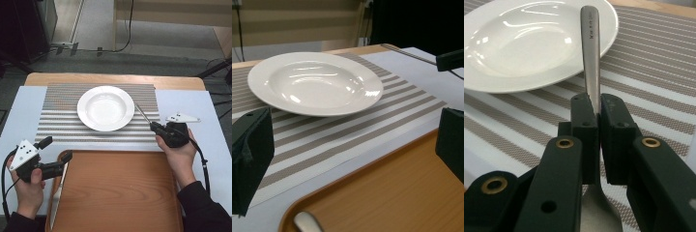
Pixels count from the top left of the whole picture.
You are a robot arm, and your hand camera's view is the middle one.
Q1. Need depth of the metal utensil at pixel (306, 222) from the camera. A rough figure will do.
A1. 7 in

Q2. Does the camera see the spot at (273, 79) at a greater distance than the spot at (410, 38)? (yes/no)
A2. no

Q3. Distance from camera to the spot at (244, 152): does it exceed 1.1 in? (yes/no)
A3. yes

